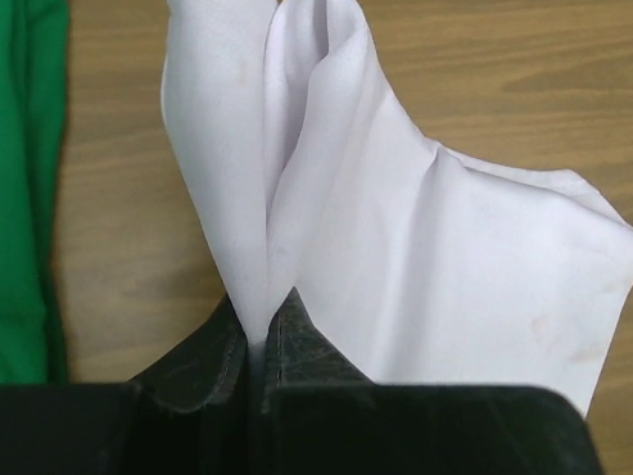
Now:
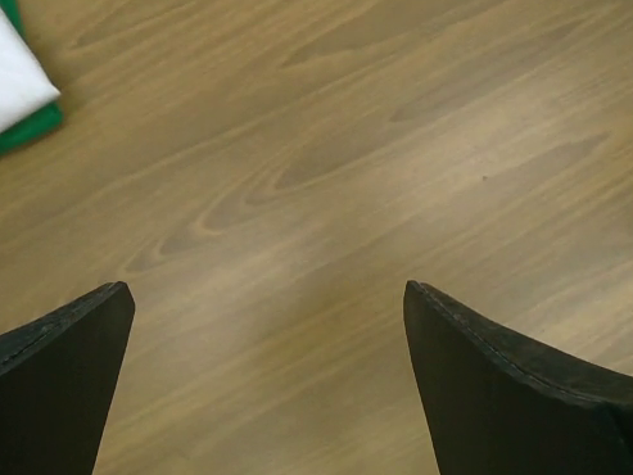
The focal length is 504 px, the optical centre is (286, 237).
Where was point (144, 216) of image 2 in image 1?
out of view
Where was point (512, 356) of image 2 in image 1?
on the gripper
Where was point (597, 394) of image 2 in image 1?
on the gripper
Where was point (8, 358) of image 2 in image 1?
on the gripper
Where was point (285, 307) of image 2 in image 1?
out of view
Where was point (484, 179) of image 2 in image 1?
out of view
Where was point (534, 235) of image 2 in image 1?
out of view
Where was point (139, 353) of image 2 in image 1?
out of view
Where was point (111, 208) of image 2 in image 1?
out of view
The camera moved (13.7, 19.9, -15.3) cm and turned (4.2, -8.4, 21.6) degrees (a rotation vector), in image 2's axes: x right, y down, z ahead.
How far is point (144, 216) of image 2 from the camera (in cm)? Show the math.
Match in image 1: out of view, so can't triangulate
Depth by eye ≈ 35.6 cm
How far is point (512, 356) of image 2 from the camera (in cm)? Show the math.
Match in image 1: it moves with the camera, so can't triangulate
Depth by eye ≈ 8.7 cm
